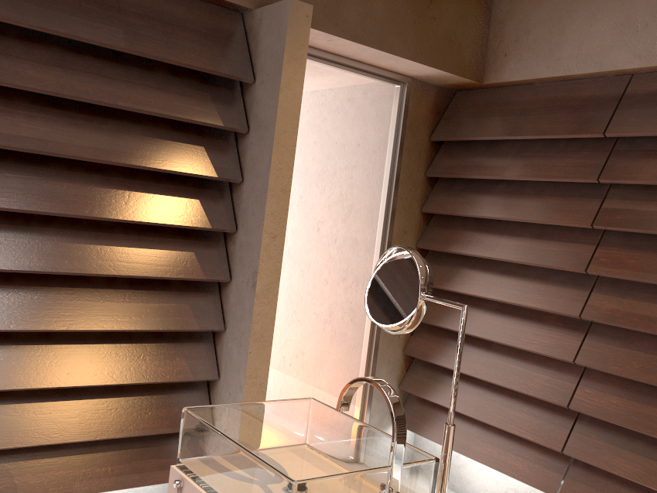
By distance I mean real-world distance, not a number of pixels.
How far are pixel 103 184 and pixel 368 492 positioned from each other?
1536mm

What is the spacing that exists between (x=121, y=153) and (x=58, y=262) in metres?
0.42

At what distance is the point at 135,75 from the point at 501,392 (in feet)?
7.04

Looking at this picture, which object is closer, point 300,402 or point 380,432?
point 380,432

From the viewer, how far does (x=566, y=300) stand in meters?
2.96

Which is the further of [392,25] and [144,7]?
[392,25]

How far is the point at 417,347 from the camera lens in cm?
361

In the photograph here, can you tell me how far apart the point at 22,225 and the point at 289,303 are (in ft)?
4.42

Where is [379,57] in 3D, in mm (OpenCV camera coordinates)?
(235, -871, 3157)

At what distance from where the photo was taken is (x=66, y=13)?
2.16m

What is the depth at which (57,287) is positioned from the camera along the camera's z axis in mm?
2273

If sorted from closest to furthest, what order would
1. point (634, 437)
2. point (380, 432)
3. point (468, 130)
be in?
point (380, 432) → point (634, 437) → point (468, 130)

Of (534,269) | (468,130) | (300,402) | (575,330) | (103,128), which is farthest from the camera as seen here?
(468,130)

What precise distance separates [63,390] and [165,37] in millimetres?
1275

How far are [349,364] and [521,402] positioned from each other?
0.84 m

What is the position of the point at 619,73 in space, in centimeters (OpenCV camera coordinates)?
(124, -74, 295)

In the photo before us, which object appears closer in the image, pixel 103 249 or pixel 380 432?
pixel 380 432

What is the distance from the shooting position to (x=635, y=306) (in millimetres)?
2741

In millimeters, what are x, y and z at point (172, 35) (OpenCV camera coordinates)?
(-554, -746, 2403)

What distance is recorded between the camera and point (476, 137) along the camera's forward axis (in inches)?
133

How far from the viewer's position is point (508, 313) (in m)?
3.24

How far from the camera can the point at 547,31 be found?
318cm

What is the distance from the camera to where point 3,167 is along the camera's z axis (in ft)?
6.98
